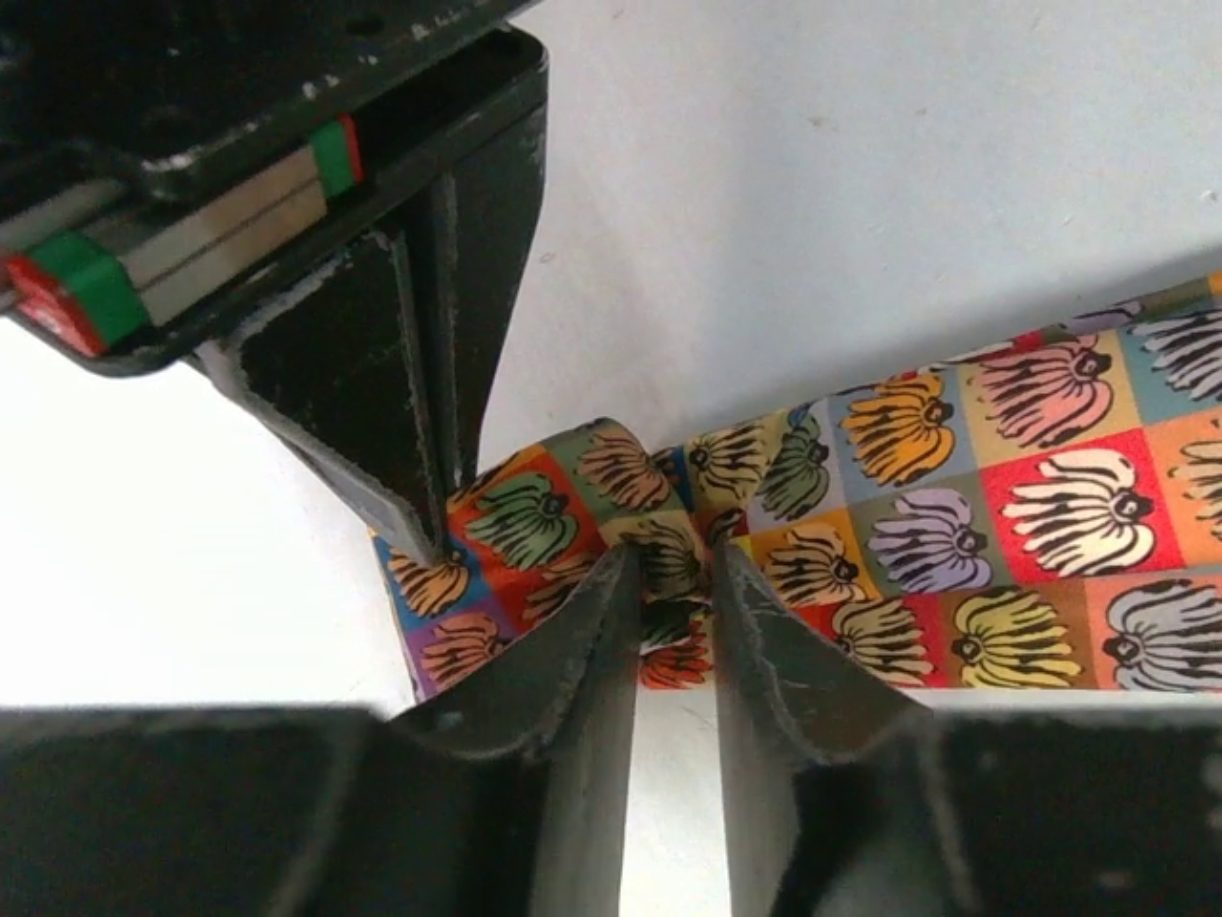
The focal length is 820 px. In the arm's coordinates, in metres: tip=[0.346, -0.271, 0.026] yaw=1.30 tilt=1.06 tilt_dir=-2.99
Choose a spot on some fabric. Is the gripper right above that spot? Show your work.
Fabric: pixel (1148, 501)
Going straight down, the gripper lands at: (669, 557)
Gap right in the image ≈ 0.076 m
Gap up in the image ≈ 0.010 m
Image right, in the arm's axes = (cos(yaw), sin(yaw)) = (cos(1.30), sin(1.30)) = (0.267, 0.964)
Image up, in the arm's axes = (-sin(yaw), cos(yaw)) = (-0.964, 0.267)
Move = gap right × image right + gap up × image up = 0.076 × (0.267, 0.964) + 0.010 × (-0.964, 0.267) = (0.011, 0.076) m
Goal = tip + move = (0.346, -0.271) + (0.011, 0.076) = (0.357, -0.195) m
Length of the move = √(0.011² + 0.076²) = 0.077 m
Lined up (within 0.02 m)? 0.077 ≥ 0.02, so no
